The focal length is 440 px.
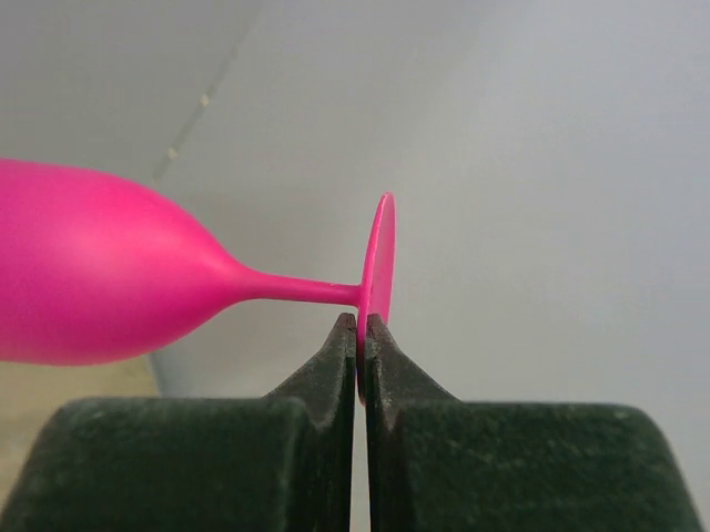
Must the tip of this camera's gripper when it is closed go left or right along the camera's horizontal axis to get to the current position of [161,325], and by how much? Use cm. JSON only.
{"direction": "left", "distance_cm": 5.5}

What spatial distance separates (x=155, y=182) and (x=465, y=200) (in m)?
0.481

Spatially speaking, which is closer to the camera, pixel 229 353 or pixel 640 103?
pixel 640 103

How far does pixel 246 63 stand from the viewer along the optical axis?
1.604 feet

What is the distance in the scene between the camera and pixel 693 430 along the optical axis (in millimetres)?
269

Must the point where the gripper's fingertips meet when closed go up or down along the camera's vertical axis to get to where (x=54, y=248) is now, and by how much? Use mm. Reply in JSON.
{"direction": "up", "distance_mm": 21}

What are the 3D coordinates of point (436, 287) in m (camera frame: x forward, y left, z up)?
(0.364, -0.062, -0.013)

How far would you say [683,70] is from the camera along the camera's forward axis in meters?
0.261

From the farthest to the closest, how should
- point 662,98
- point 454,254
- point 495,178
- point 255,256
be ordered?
point 255,256, point 454,254, point 495,178, point 662,98

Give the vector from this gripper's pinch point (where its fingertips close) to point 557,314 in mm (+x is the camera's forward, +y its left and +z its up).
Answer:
(160, -141, -14)

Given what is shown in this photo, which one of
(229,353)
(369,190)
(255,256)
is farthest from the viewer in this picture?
(229,353)

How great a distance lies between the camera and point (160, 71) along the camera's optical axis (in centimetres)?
48.2

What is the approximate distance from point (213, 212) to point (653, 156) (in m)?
0.458

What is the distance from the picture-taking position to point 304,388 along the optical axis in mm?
83

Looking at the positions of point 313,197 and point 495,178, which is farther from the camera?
point 313,197

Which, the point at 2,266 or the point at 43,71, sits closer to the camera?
the point at 2,266

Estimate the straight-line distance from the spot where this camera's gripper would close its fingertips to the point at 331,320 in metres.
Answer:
0.286

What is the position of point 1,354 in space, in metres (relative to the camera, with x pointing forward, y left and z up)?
(0.115, 0.097, -0.022)

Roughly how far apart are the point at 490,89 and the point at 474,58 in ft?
0.095

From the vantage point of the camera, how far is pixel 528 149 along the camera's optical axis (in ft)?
1.031

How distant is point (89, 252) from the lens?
0.353 ft

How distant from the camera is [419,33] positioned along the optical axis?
35.7 cm

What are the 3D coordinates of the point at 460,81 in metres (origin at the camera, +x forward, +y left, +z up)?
(0.340, -0.077, 0.150)

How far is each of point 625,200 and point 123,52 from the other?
1.583ft

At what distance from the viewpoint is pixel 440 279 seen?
36.1 centimetres

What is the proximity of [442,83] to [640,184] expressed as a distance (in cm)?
16.6

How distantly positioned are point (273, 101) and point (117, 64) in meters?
0.166
